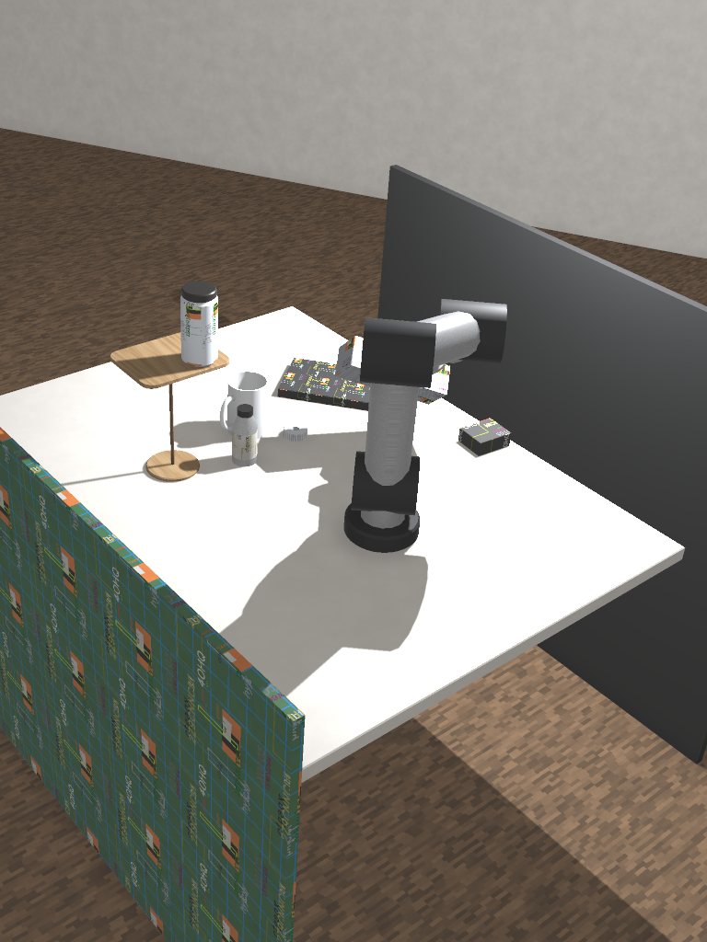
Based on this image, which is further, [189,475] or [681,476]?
[681,476]

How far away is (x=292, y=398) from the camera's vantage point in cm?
251.0

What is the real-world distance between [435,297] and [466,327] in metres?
0.945

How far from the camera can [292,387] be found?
251.1cm

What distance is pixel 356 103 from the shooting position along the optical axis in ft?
17.438

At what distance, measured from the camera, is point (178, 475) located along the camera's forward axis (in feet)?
7.352

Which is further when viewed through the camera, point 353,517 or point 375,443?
point 353,517

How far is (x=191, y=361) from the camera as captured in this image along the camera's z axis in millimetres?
2109

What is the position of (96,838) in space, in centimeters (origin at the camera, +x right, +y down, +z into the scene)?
(-51.4, 73.5, 241.3)

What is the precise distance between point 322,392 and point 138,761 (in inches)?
33.19

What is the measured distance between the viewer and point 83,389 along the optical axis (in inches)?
98.10

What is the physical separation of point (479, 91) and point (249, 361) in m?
2.932

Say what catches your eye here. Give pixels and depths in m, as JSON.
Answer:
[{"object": "mug", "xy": [246, 394], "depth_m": 2.311}, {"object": "jar", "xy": [199, 324], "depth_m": 2.067}]

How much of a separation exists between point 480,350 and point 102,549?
701 millimetres

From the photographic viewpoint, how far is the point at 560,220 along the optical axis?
5.285 m

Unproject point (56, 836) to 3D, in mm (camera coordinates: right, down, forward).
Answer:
(-605, 746, 2461)

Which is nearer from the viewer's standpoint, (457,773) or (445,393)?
(445,393)

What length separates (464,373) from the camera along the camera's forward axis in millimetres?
2915
